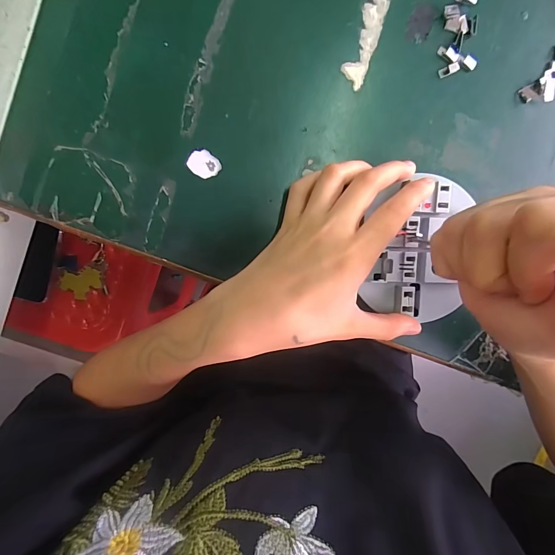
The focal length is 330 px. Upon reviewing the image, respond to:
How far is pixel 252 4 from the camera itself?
21.5cm

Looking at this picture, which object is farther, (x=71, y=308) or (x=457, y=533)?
(x=71, y=308)

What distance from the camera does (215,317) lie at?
0.203 m

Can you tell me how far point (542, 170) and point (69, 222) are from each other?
0.344 meters

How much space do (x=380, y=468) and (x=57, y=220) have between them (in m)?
0.276

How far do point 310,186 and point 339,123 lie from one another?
5.9 cm

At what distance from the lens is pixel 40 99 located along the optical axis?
217 millimetres

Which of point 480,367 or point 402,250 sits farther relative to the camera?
point 480,367

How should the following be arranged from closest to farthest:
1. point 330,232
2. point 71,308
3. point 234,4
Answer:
point 330,232 → point 234,4 → point 71,308

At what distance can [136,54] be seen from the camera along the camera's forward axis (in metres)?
0.212

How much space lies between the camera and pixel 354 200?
0.196m

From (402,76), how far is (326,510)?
288mm

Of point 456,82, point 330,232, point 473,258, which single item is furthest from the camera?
point 456,82

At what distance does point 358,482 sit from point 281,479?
5.3 centimetres

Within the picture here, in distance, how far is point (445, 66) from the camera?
234 millimetres

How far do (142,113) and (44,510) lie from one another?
232 mm

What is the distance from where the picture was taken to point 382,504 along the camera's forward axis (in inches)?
7.95

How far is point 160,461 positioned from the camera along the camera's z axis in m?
0.204

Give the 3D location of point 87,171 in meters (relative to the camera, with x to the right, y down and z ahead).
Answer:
(-0.125, -0.069, 0.217)

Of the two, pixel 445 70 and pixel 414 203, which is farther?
pixel 445 70

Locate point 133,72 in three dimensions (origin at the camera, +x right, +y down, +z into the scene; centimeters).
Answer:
(-9.3, -13.2, 21.3)

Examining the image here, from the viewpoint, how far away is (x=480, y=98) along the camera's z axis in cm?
24.1

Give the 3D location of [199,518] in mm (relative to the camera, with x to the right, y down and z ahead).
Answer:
(-39, 122, 168)
